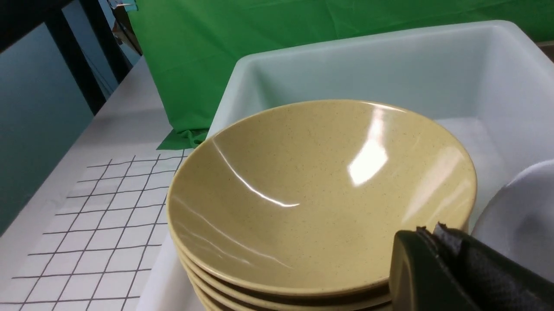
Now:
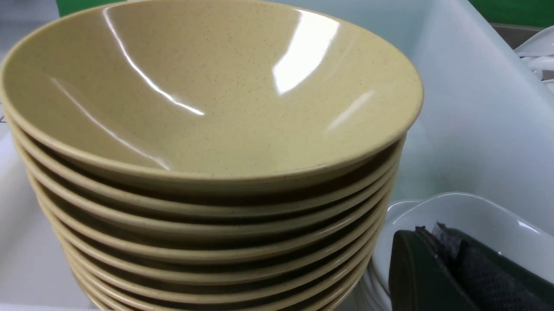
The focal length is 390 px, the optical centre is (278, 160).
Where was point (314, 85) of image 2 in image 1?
[386, 164]
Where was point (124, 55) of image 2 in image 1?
[230, 168]
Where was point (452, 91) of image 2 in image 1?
[525, 125]
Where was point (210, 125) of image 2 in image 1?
[305, 208]
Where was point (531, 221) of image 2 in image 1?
out of view
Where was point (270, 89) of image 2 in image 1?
[348, 170]
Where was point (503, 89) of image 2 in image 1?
out of view
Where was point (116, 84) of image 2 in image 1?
[231, 191]
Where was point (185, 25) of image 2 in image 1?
[273, 131]
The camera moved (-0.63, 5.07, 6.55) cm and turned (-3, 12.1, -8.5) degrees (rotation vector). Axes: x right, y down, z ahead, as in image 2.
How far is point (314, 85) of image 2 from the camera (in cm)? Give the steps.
In image 1: (386, 164)
Lens distortion: small
Corrected for the turn = (386, 164) rotated by (3, -12.1, 8.5) degrees = (301, 153)
Shift in y = 153 - 85 = 68 px
Pixels from centre = 153 - 160 = -7 px
Depth = (focal length * move down - pixels from centre * move ahead) / shift = (390 * 5.07 - (-7) * 6.55) / 68 = (1977.3 - (-45.85)) / 68 = 2023.15 / 68 = 29.8 cm
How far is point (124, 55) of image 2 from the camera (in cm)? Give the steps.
In image 1: (230, 168)
Lens distortion: small
Corrected for the turn = (230, 168) rotated by (3, -12.1, 8.5) degrees = (144, 134)
Shift in y = 134 - 55 = 79 px
Pixels from centre = 134 - 160 = -26 px
Depth = (focal length * move down - pixels from centre * move ahead) / shift = (390 * 5.07 - (-26) * 6.55) / 79 = (1977.3 - (-170.3)) / 79 = 2147.6 / 79 = 27.2 cm
